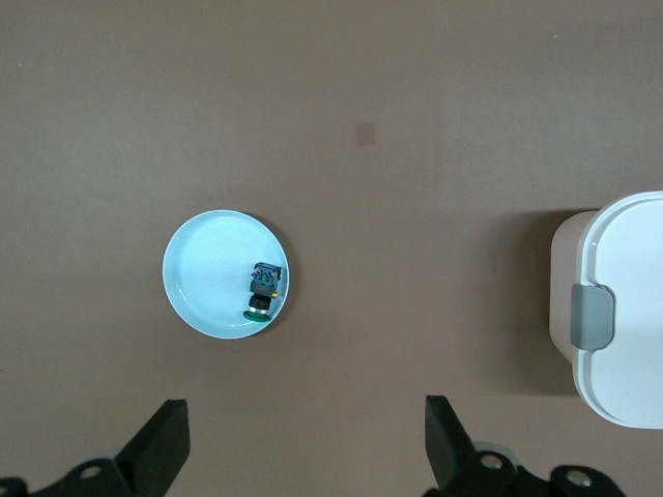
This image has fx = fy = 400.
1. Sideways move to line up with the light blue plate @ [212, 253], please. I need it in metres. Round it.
0.17 m to the left
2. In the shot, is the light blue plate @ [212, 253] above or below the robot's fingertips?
above
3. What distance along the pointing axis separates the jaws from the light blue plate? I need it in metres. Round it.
about 0.42 m
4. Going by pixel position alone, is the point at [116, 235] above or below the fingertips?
above
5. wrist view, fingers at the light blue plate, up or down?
up
